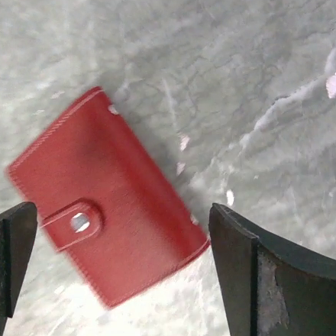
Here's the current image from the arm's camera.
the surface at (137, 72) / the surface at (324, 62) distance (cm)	9.4
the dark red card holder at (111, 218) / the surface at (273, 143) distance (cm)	9.5
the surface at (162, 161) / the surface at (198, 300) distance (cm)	8.7
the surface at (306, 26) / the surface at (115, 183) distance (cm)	12.2
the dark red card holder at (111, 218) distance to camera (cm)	17.8
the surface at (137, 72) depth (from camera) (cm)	18.3
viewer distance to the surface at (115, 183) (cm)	17.5
